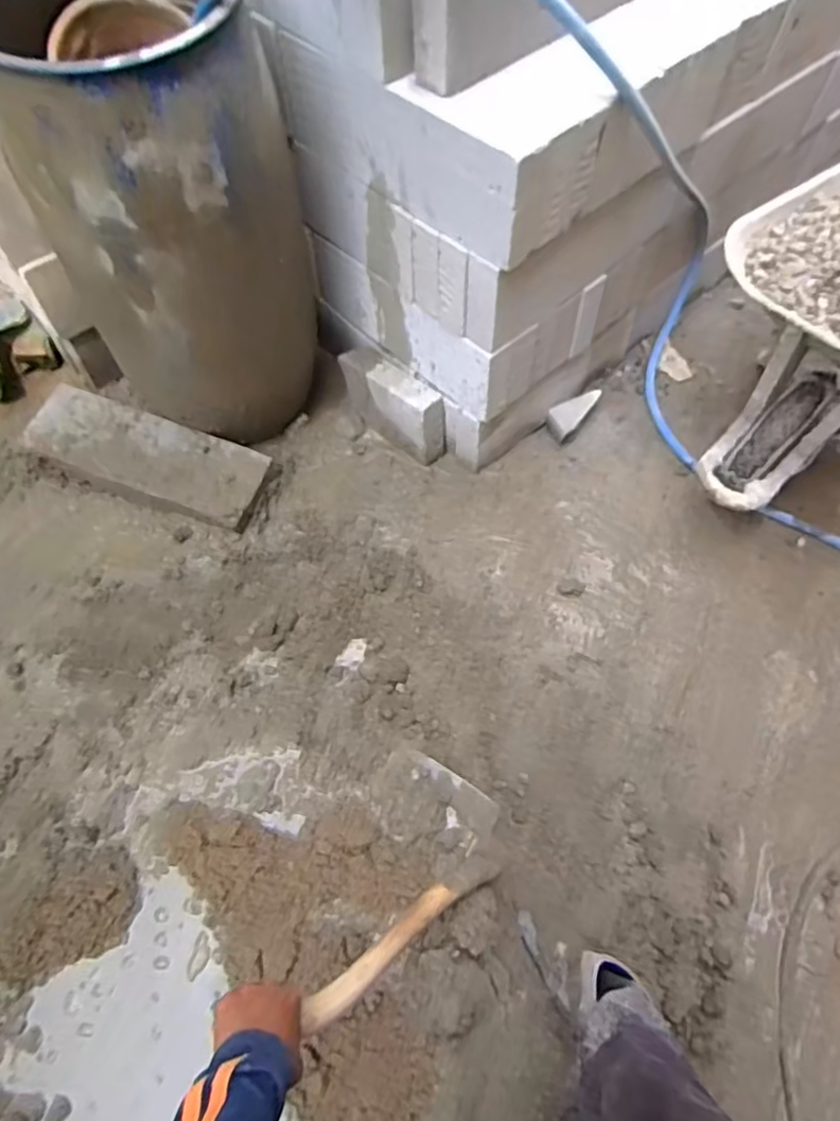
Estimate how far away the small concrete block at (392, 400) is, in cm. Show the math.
Opposite edges: (338, 360), (446, 437)
Real size ≈ 34.4 cm
Size in pixels = sqrt((446 - 338)^2 + (437 - 360)^2) = 133 px
Focal length ≈ 640 px
Distance = focal length * real size / size in pixels = 640 * 34.4 / 133 = 165.5 cm
